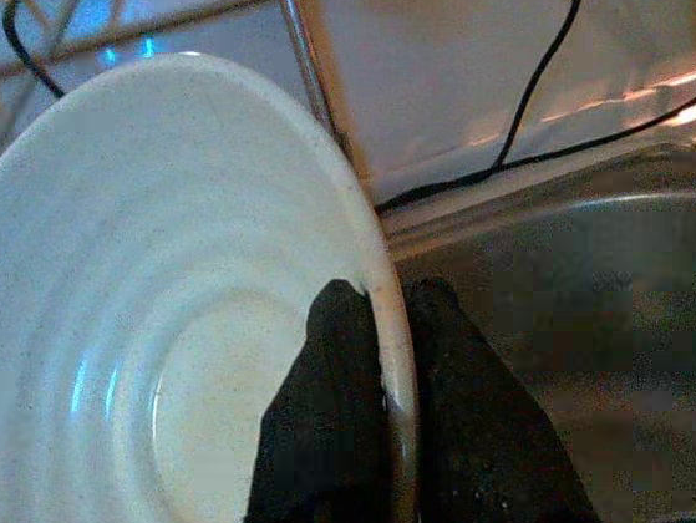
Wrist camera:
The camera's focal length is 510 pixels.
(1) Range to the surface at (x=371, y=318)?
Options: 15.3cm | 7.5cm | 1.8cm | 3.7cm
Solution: 7.5cm
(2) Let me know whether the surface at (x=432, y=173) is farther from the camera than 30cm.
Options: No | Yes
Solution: Yes
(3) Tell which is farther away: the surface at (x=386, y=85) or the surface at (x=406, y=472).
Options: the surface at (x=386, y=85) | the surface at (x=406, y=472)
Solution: the surface at (x=386, y=85)
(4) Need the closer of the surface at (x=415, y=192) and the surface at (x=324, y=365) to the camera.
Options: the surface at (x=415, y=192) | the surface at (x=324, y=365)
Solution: the surface at (x=324, y=365)
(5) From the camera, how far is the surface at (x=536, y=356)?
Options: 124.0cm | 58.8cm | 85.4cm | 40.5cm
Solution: 40.5cm
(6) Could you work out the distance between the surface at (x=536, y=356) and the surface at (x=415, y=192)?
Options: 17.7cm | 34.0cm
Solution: 17.7cm
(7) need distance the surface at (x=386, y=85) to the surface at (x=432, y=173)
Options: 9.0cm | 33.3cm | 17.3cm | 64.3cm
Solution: 9.0cm
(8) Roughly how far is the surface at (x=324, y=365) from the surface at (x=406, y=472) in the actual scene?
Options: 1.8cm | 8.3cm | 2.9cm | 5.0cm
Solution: 1.8cm
